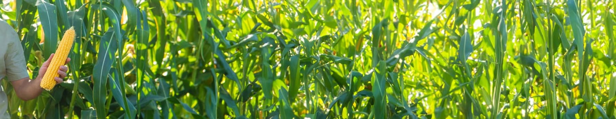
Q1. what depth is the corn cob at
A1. That's 3.09 m.

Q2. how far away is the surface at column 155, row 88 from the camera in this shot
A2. Approximately 3.79 m.

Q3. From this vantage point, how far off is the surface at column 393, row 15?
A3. It's roughly 4.01 m from the lens.

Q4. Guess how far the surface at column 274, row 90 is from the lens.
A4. Looks like 3.78 m.

